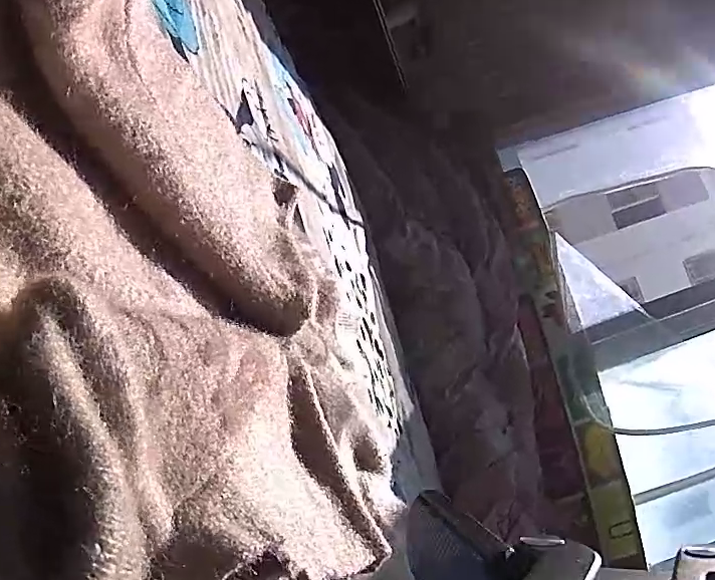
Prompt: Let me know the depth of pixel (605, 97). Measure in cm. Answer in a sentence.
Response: Pixel (605, 97) has a depth from the camera of 205 cm.

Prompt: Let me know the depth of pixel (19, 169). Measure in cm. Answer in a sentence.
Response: Pixel (19, 169) has a depth from the camera of 17 cm.

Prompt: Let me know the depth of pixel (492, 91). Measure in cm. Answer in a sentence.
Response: Pixel (492, 91) has a depth from the camera of 210 cm.

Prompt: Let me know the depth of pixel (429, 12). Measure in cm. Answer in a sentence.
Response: Pixel (429, 12) has a depth from the camera of 219 cm.

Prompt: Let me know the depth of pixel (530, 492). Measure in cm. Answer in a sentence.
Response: Pixel (530, 492) has a depth from the camera of 159 cm.

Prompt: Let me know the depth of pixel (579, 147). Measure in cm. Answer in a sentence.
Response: Pixel (579, 147) has a depth from the camera of 203 cm.

